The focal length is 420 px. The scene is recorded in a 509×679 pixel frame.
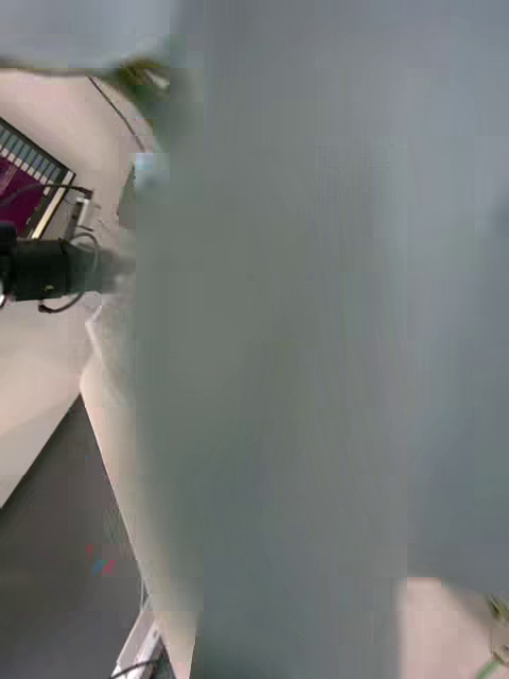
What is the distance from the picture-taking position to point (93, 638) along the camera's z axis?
1785 millimetres

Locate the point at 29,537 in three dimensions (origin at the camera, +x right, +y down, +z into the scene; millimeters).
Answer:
(-1353, 1210, 2540)

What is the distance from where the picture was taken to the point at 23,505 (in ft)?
9.044

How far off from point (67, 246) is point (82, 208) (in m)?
0.062

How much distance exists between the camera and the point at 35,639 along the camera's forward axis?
206.2cm

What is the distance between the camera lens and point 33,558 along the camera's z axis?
7.905ft

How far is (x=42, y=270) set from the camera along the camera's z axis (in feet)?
1.854

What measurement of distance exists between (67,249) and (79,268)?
0.031 m

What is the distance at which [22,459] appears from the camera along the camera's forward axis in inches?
112.16

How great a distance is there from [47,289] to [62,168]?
1739 mm

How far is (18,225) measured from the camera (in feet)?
6.356

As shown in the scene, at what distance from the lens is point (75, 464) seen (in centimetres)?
254.0

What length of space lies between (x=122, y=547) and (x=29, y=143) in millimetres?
1914

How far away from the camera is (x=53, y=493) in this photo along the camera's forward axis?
256.0cm

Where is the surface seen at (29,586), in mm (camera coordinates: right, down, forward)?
(-1231, 1374, 2308)

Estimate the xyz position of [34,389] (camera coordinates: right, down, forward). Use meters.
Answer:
(-1.353, 0.309, 2.615)

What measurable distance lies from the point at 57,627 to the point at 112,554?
478 mm
